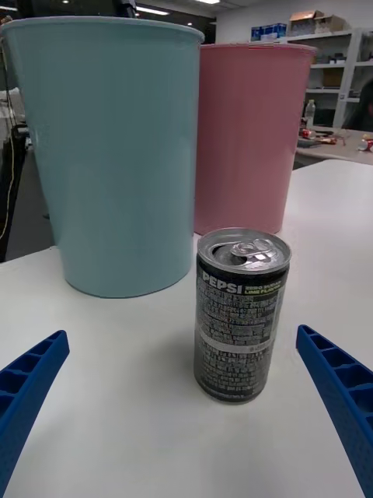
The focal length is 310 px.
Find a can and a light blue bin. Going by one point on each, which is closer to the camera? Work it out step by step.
Can: at (242, 313), depth ≈ 16.2 cm
Light blue bin: at (109, 148), depth ≈ 22.9 cm
Compare the depths: 16.2 < 22.9
Closer: can
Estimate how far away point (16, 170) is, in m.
0.631
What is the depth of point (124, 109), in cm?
21.7
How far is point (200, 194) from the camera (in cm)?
39.4
